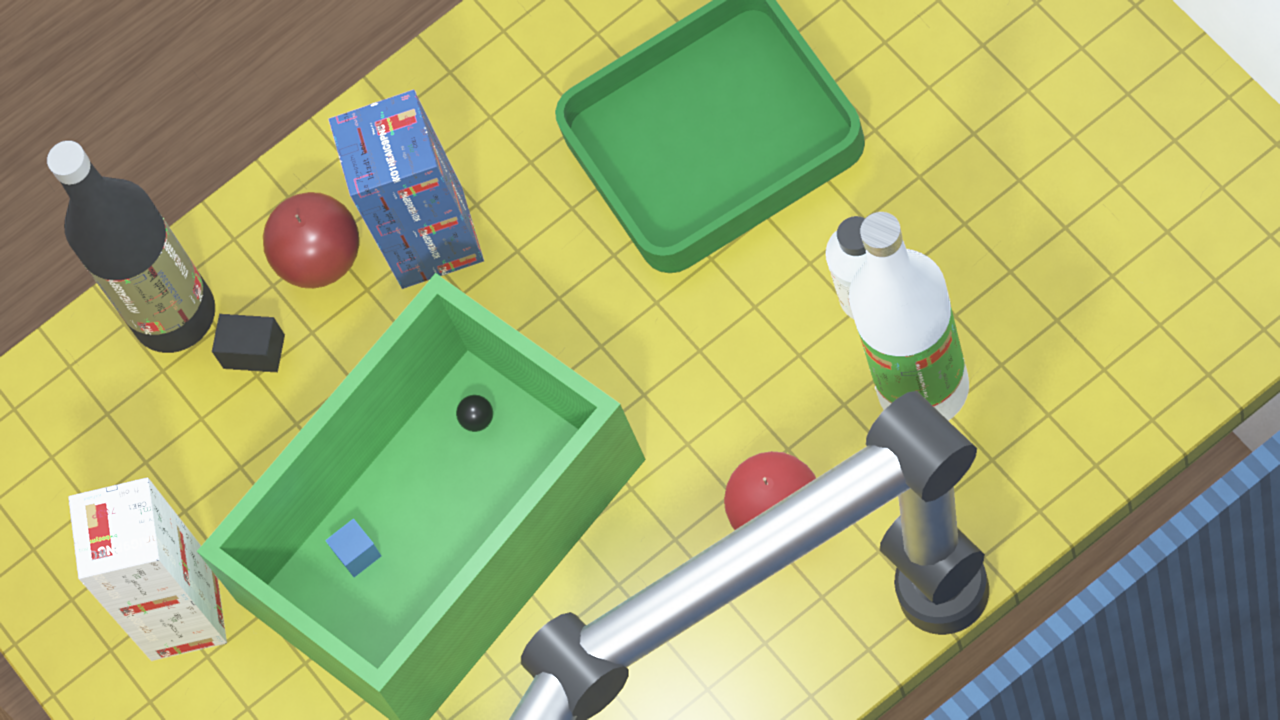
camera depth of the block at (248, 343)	325 centimetres
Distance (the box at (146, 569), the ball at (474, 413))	33 centimetres
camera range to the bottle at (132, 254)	314 centimetres
